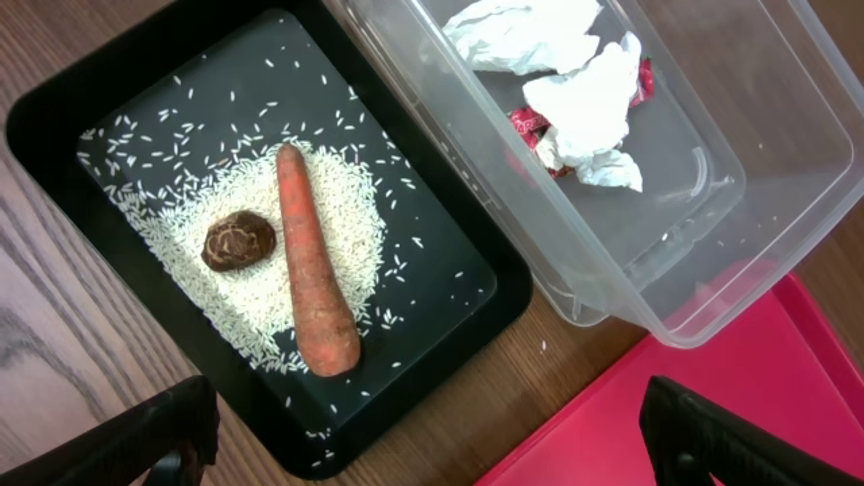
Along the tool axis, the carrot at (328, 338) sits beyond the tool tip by 5.2 in.
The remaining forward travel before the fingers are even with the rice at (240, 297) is 6.5 in.
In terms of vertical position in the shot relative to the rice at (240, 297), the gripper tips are further down.
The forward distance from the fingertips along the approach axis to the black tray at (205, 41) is 9.3 in.
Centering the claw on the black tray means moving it 5.7 in to the left and 2.6 in up.
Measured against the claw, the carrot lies left.
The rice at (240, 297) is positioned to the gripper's left.
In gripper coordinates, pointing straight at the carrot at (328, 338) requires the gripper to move down.
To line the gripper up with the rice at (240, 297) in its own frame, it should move 4.8 in to the left and 3.2 in down.
